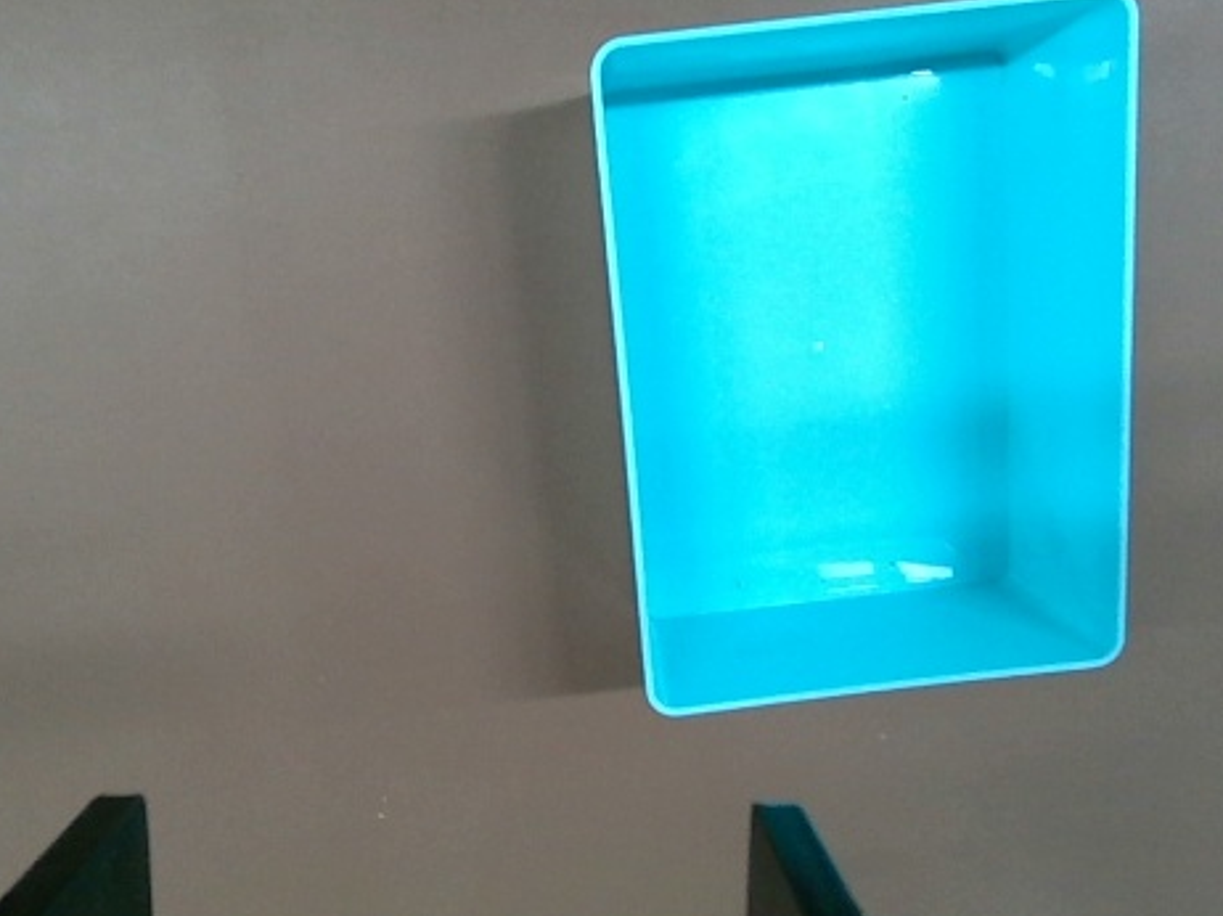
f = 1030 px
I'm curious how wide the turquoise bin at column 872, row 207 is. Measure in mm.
250 millimetres.
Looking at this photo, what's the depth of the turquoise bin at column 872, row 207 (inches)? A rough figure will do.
22 inches.
